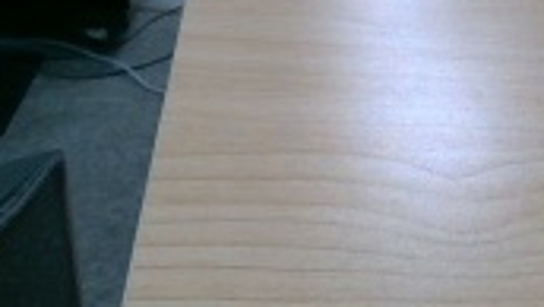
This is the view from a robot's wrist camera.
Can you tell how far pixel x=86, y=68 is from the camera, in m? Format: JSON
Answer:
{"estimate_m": 1.531}
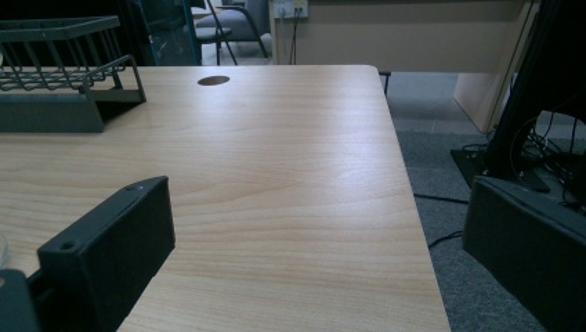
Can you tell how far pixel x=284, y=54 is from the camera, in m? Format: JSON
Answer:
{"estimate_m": 1.607}
